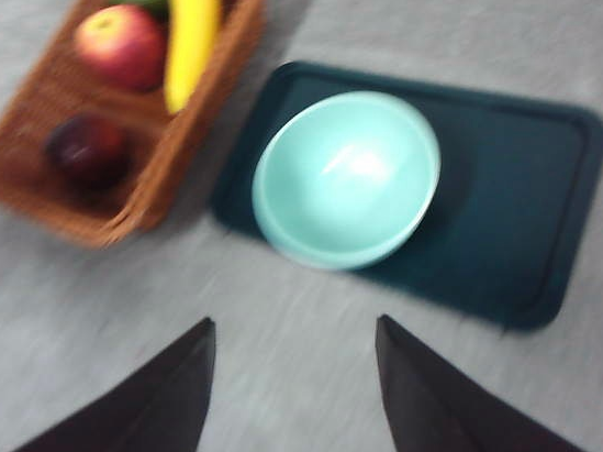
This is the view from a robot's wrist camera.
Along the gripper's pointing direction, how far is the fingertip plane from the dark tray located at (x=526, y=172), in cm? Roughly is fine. Around 23 centimeters to go.
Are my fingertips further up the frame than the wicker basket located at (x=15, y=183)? No.
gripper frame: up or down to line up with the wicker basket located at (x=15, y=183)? It's down in the gripper's frame.
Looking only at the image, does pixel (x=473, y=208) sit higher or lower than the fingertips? Pixel (x=473, y=208) is higher in the image.
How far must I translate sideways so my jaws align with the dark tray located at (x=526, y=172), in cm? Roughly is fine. It comes to 16 centimeters right.
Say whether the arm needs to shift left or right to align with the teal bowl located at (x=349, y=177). Confirmed: right.
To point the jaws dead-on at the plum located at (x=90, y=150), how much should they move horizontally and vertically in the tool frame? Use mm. To line the gripper up with the plum located at (x=90, y=150) in its own frame, it should move 167 millimeters left and 27 millimeters down.
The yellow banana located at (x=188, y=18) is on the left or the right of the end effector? Going by the photo, left.
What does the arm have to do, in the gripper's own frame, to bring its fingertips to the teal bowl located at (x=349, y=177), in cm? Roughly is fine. Go 4 centimeters right, 4 centimeters down and 26 centimeters forward.
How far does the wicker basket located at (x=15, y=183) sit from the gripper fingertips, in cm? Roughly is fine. Close to 42 centimeters.
